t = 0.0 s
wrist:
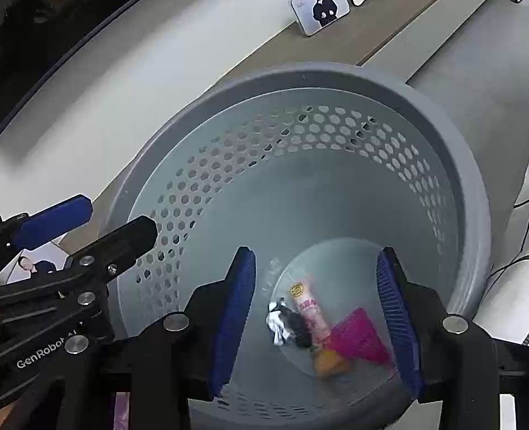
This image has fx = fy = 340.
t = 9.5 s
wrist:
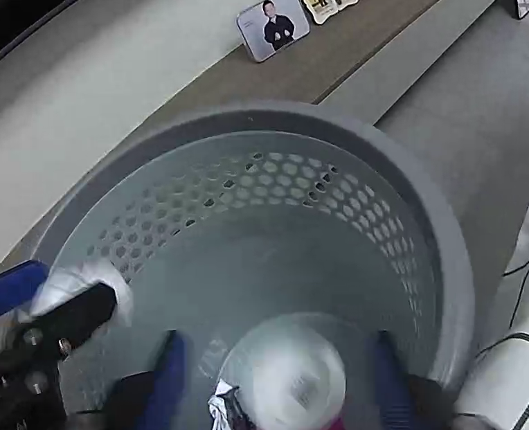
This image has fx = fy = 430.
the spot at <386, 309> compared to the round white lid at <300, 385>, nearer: spot at <386, 309>
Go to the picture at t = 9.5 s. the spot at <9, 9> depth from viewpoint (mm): 516
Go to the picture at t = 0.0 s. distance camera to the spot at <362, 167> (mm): 294
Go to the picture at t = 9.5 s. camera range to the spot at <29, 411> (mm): 95
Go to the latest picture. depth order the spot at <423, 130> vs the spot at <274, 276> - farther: spot at <423, 130>
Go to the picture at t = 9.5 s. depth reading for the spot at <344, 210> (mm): 287
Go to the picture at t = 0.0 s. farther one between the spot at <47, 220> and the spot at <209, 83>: spot at <209, 83>
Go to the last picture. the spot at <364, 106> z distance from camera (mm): 912
